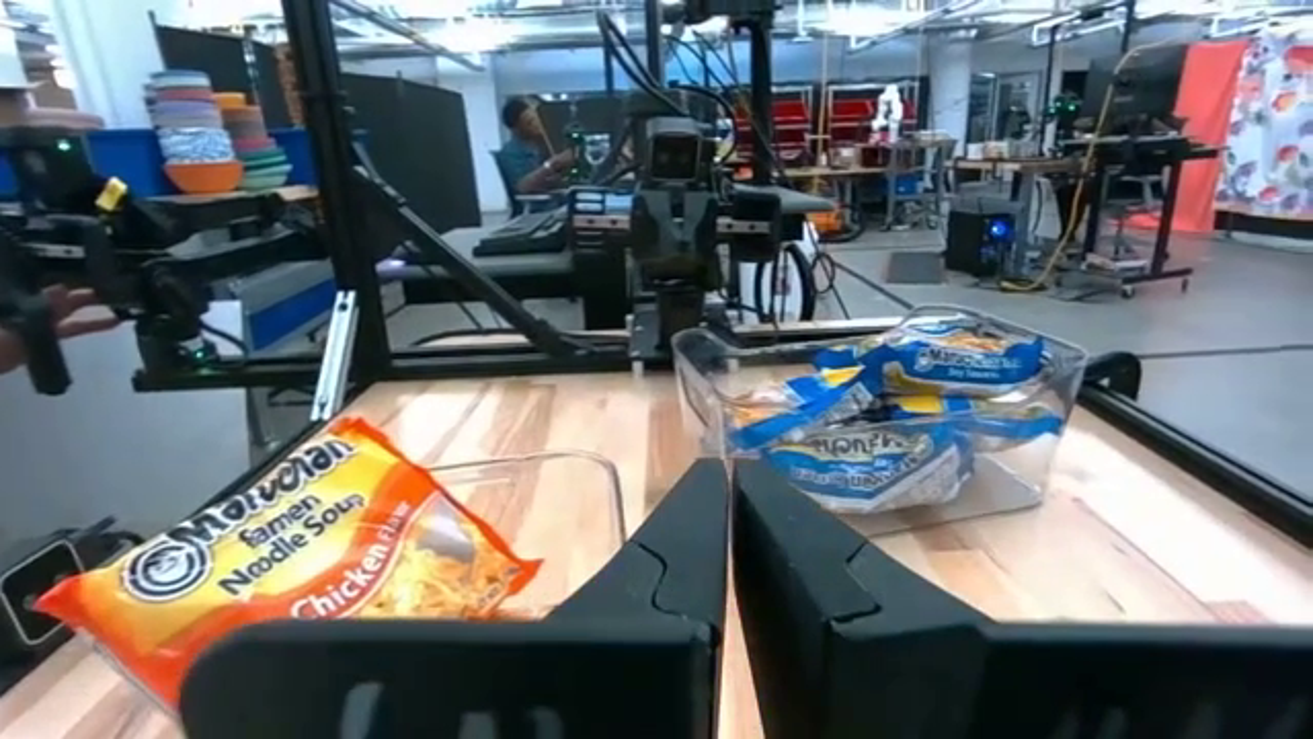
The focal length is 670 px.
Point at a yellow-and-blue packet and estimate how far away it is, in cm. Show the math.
Pixel: (891, 464)
Edge pixels: (866, 425), (869, 511)
Apparent span = sqrt((869 - 866)^2 + (511 - 425)^2) = 86 px
Actual span: about 5.8 cm
Distance = focal length * actual span / apparent span = 670 * 5.8 / 86 = 45.2 cm
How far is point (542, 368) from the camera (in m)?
0.791
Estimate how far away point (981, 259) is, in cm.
455.2
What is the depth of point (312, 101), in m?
0.695
